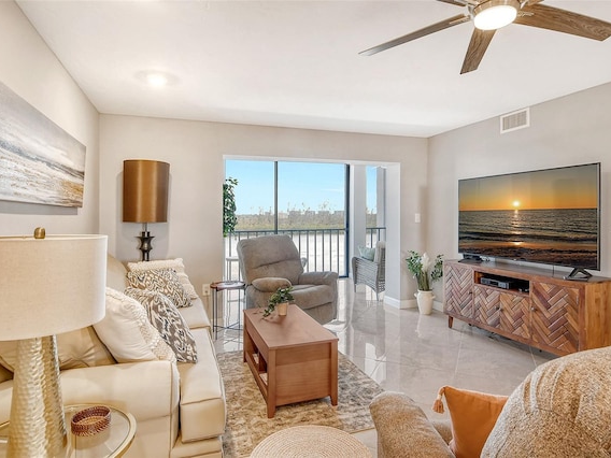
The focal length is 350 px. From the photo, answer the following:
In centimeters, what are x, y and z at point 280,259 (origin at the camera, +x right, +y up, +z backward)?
(-30, -37, -419)

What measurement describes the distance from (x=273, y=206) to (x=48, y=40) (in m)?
4.52

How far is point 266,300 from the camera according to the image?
11.8 feet

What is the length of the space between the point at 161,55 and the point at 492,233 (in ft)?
11.3

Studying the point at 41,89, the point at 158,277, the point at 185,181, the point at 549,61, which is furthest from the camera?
the point at 185,181

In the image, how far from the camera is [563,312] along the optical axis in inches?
111

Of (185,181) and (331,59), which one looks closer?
(331,59)

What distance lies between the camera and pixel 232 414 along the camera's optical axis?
87.9 inches

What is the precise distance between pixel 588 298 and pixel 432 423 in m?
2.24

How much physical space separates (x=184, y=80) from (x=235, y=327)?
2642 mm

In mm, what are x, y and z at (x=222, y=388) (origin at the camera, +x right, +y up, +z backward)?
(-417, -797, -1752)

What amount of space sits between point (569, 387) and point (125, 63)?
293cm

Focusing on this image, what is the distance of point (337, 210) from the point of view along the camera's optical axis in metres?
6.96

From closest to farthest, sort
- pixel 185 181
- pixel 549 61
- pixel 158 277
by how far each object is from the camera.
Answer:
pixel 549 61 → pixel 158 277 → pixel 185 181

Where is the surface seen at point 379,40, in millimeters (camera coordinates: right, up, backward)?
(457, 1173, -2189)

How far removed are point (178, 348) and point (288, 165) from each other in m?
4.96

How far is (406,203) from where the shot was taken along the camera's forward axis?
4.86m

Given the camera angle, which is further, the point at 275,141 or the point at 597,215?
the point at 275,141

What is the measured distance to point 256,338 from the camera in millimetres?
2515

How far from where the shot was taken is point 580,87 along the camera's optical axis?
2.99 meters

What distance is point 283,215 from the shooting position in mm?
6599

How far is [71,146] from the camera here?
2.56 metres

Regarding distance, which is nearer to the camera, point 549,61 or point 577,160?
point 549,61
